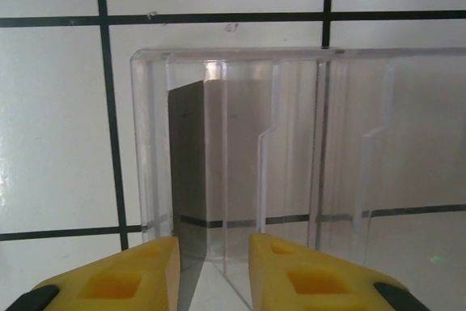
Prompt: The grey credit card near (199, 154), left or right of the fingertips, and how much, in millimetres?
Response: 6 millimeters left to line up with the grey credit card near (199, 154).

Prompt: How far ahead of the fingertips is the grey credit card near (199, 154), measured along the gripper's pointing direction, in millimetres?
Response: Approximately 57 millimeters.

